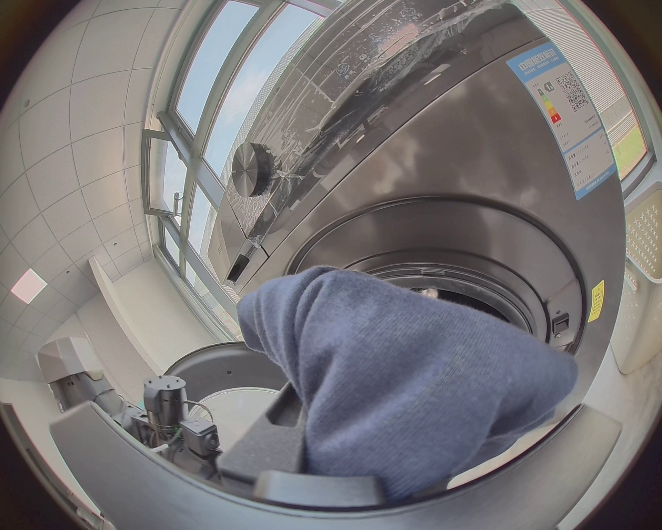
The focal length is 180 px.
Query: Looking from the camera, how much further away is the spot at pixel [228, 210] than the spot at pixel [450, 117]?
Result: around 15.0 cm
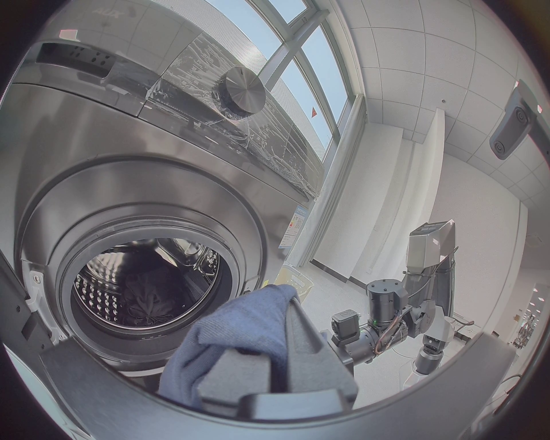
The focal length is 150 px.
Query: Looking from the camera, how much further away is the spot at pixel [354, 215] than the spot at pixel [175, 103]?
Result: around 214.4 cm
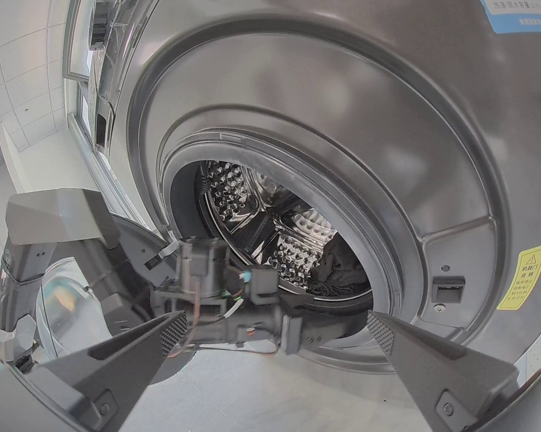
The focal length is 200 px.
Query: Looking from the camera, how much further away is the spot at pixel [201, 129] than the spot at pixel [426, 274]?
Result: around 3.8 cm
